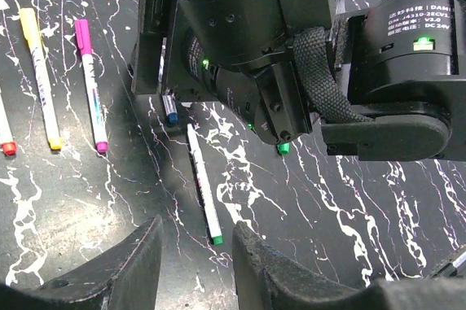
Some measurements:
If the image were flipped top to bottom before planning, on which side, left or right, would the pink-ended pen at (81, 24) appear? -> left
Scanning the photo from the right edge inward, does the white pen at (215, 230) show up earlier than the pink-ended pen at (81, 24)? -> yes
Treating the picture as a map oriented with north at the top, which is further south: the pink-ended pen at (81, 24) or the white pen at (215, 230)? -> the white pen
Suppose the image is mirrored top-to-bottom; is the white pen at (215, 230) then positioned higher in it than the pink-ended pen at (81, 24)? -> yes
